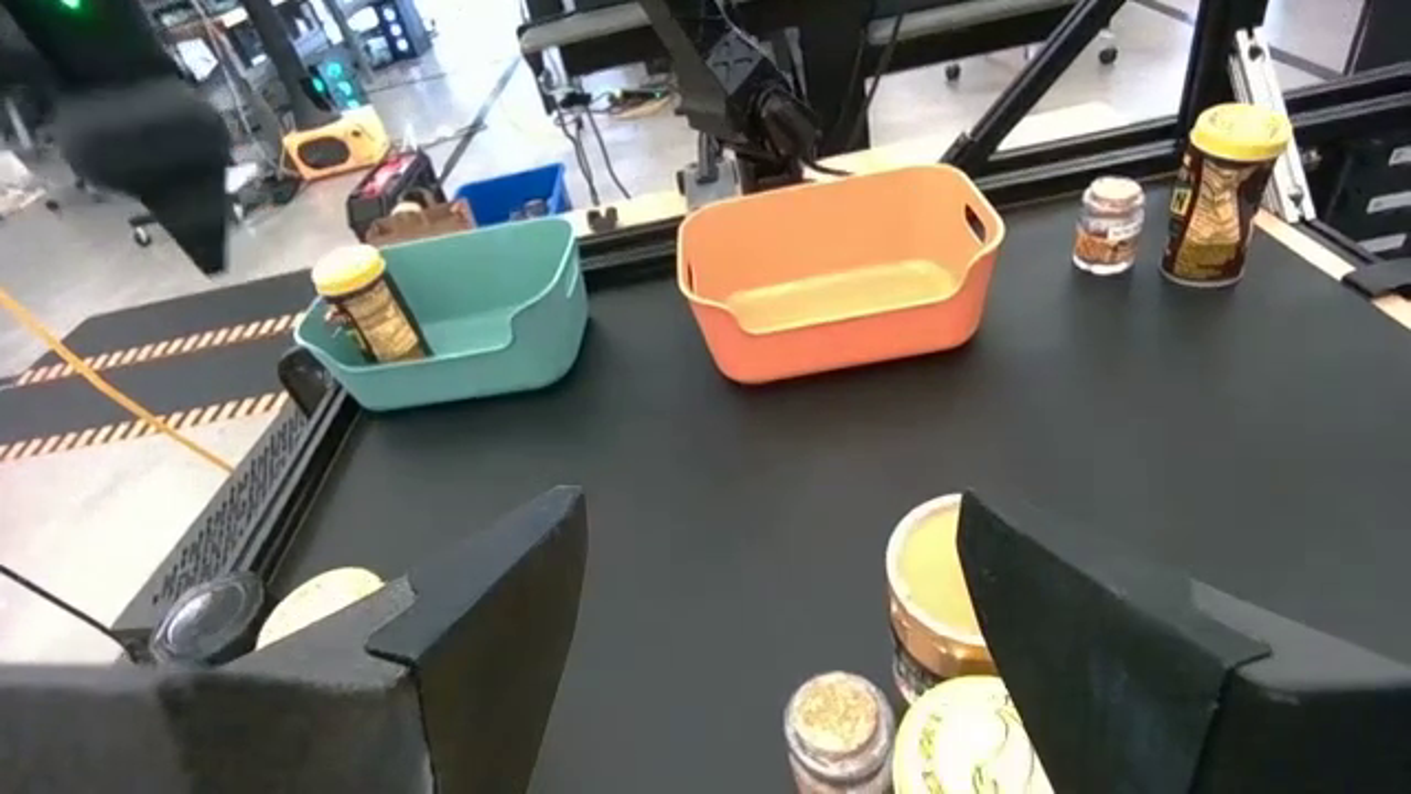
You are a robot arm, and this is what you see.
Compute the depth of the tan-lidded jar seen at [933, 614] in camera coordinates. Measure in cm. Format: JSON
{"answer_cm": 21.9}
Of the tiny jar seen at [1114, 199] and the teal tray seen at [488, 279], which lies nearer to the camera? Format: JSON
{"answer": "tiny jar"}
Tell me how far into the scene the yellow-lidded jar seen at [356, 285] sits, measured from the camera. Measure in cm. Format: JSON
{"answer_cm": 51.5}
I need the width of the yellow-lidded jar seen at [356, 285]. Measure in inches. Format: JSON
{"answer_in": 1.7}
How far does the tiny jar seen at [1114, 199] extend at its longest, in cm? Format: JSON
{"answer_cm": 6.9}
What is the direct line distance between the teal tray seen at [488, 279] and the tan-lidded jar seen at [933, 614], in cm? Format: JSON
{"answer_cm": 51.0}
